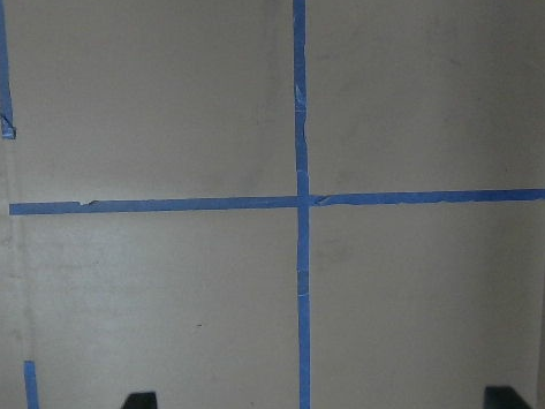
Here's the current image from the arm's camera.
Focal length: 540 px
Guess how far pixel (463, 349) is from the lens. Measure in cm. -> 49.1
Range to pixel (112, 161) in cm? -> 45.6
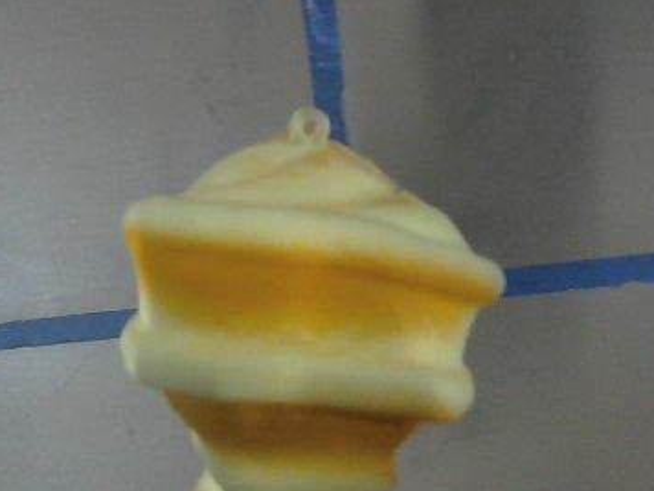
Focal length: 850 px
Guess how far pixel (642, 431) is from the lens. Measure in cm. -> 30.5
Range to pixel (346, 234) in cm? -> 12.6
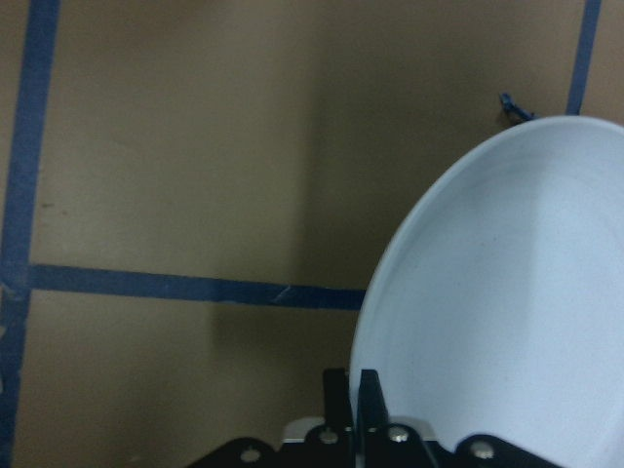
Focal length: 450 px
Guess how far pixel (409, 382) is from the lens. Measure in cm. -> 18.5
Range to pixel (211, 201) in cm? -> 19.0
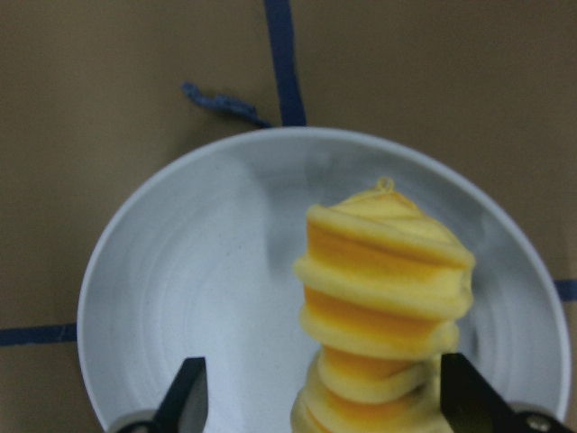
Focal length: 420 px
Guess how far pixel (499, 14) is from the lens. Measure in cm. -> 16.2
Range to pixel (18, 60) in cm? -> 19.7
